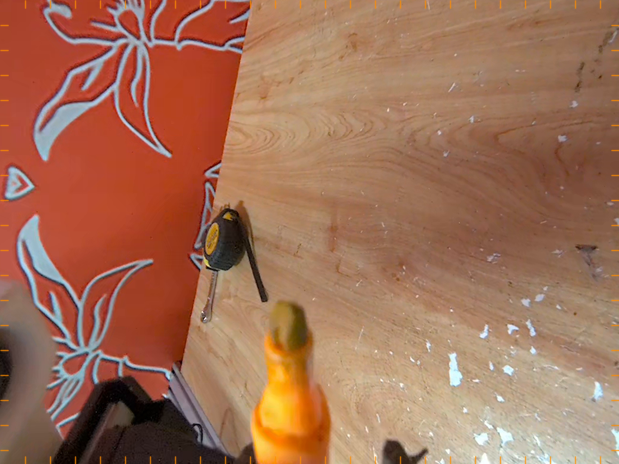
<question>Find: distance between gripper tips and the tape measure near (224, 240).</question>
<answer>17.4 in</answer>
